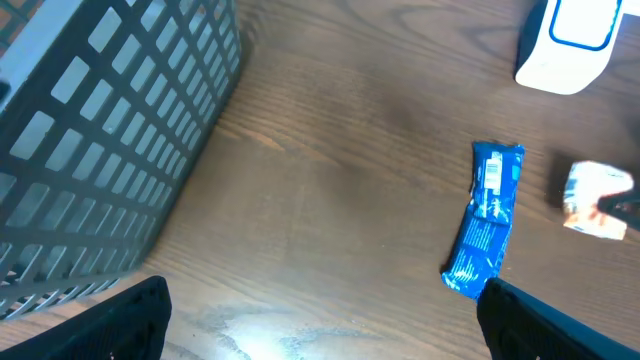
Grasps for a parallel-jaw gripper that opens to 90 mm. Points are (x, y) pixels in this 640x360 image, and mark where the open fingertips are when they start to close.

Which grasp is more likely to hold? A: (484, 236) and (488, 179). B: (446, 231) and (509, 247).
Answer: B

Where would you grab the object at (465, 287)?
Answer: [[454, 212], [514, 221]]

